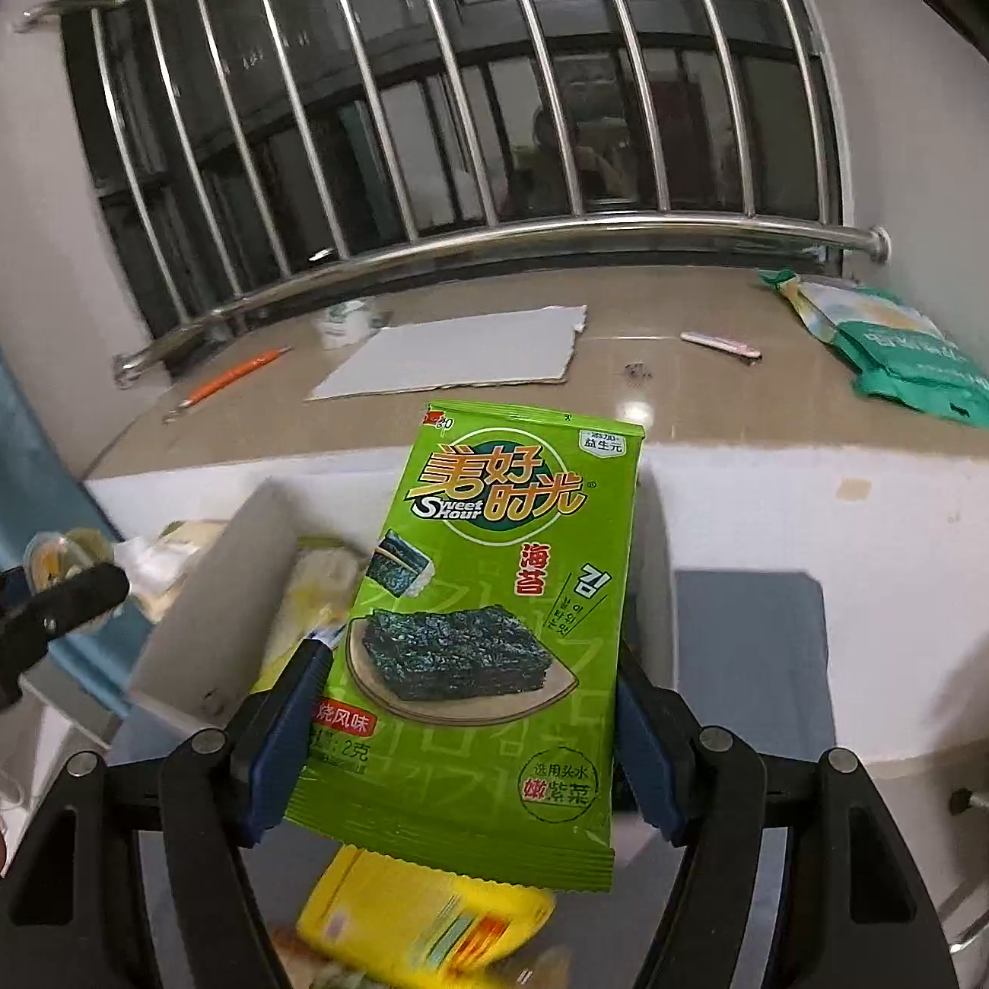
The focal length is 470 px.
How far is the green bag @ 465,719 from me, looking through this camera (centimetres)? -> The camera is 9.9 cm from the green bag @ 465,719.
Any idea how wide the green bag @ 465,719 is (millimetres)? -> roughly 66 mm
